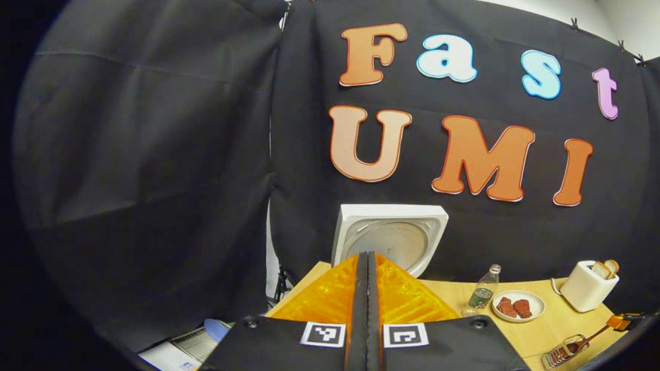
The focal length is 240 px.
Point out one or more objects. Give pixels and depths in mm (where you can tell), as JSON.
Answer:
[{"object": "raised lid", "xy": [393, 236], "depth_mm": 453}, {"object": "spoon", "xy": [572, 349]}]

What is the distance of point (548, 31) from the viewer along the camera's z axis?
1.496ft

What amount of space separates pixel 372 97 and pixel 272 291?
1.254 m

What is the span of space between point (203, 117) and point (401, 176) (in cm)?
72.0

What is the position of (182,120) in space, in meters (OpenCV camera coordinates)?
(-0.451, -0.199, 0.592)

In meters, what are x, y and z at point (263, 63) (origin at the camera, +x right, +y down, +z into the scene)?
(-0.311, -0.578, 0.878)

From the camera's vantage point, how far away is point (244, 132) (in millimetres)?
873

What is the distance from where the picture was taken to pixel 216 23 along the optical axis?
578 mm

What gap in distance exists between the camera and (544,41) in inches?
19.07

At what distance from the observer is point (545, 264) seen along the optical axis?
0.632 metres

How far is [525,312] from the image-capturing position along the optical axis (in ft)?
1.475

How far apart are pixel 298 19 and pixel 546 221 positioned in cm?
150.1

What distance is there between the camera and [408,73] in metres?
0.756

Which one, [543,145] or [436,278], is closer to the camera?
[543,145]

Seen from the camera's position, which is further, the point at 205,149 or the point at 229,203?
the point at 229,203

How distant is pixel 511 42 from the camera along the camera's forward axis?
1.827 ft

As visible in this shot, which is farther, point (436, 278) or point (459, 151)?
point (436, 278)

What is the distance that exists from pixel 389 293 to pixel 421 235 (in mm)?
401
